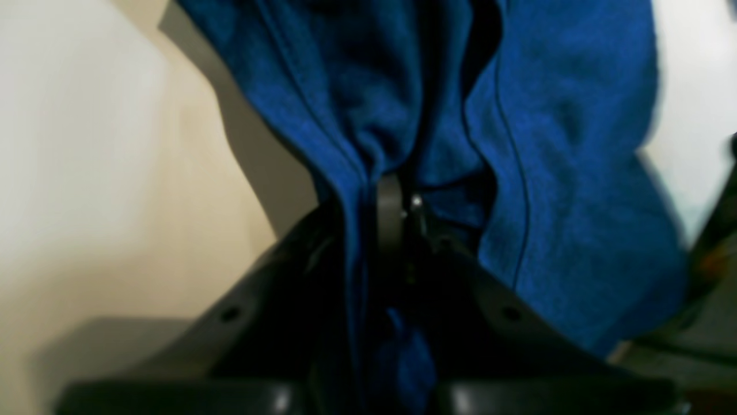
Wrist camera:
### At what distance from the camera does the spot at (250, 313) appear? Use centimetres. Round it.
6 cm

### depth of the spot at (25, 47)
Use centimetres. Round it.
8 cm

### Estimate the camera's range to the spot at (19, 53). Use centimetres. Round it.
8 cm

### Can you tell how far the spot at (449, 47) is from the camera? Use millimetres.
108 mm

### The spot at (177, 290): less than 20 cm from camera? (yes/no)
yes

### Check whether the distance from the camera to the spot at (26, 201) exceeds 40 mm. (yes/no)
yes

